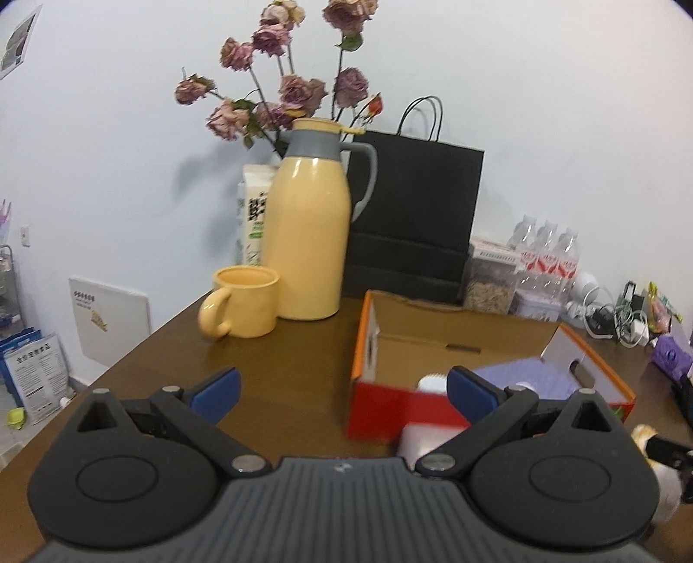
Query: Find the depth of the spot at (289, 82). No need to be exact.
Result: 44 centimetres.
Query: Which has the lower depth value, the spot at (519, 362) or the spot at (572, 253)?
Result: The spot at (519, 362).
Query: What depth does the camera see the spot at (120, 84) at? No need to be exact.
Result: 64 centimetres.
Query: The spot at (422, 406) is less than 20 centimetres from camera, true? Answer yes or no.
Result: No.
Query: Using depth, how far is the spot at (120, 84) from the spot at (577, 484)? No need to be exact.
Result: 114 centimetres.
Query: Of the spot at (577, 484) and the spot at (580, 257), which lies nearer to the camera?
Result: The spot at (577, 484).
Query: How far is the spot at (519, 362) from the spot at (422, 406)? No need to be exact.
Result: 20 centimetres.
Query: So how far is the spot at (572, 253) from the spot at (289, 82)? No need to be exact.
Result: 71 centimetres.
